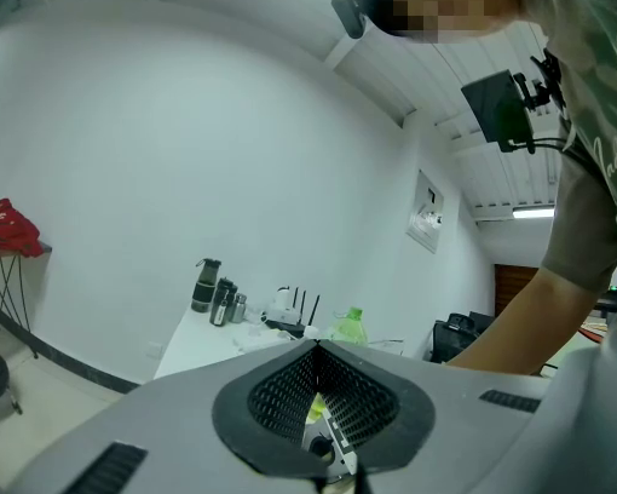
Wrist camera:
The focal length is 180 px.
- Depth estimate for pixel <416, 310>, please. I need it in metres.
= 1.327
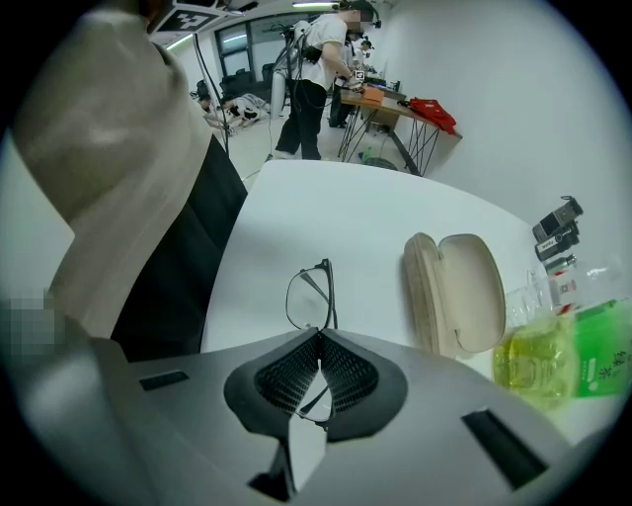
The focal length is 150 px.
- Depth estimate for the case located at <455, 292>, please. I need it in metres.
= 0.165
